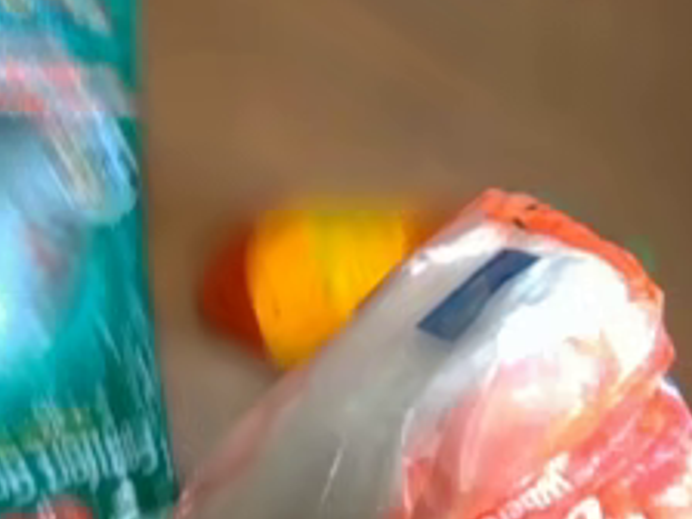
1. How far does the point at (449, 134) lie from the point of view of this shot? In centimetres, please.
47.2
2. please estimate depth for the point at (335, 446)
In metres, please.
0.090
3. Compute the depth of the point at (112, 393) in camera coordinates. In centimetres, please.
35.0
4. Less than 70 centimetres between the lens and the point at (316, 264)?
yes
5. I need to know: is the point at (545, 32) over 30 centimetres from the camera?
yes
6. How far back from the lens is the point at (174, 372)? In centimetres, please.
37.8
